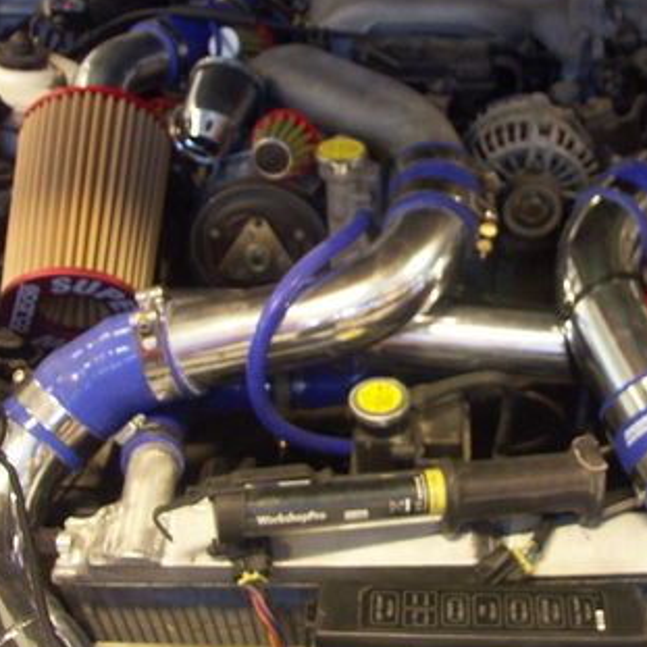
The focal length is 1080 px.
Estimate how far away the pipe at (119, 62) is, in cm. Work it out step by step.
Opposite edges: (74, 85), (172, 39)
True span ≈ 11.6 cm
Span in pixels = √((172 - 74)² + (85 - 39)²) = 108 px
Depth = focal length × true span / span in pixels = 1080 × 11.6 / 108 = 116.0 cm
